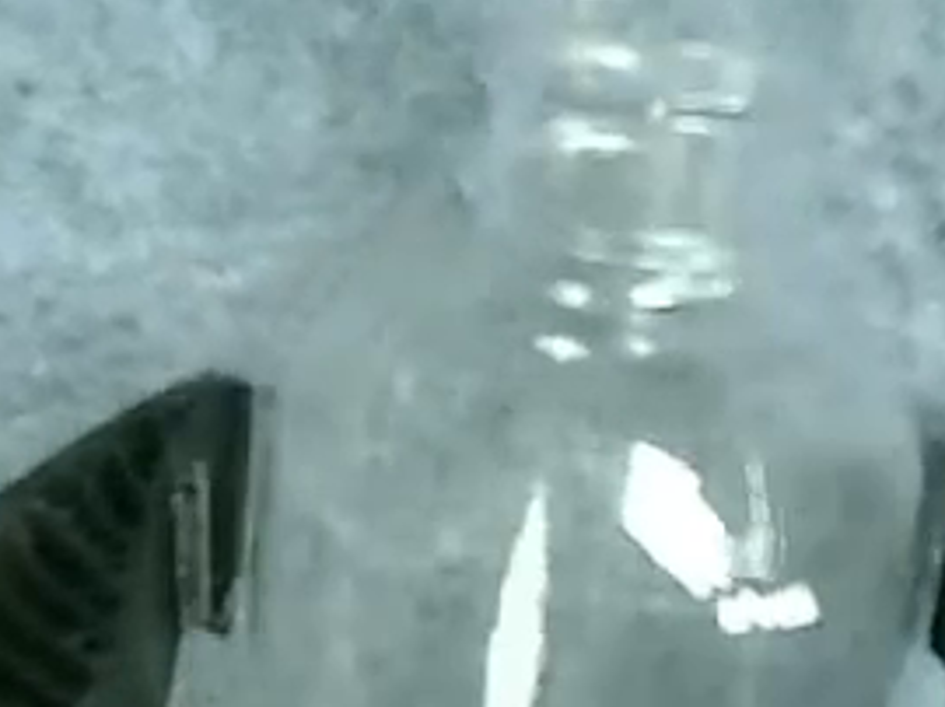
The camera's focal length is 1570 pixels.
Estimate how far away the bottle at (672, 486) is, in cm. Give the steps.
Actual size ≈ 4.8 cm
Endpoints: (262, 455), (918, 505)
Size in the image = √((918 - 262)² + (505 - 455)²) = 658 px
Distance from the camera = focal length × actual size / size in the image = 1570 × 4.8 / 658 = 11.5 cm
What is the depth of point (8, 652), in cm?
9.4
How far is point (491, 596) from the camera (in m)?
0.11
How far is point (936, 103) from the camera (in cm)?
11.3
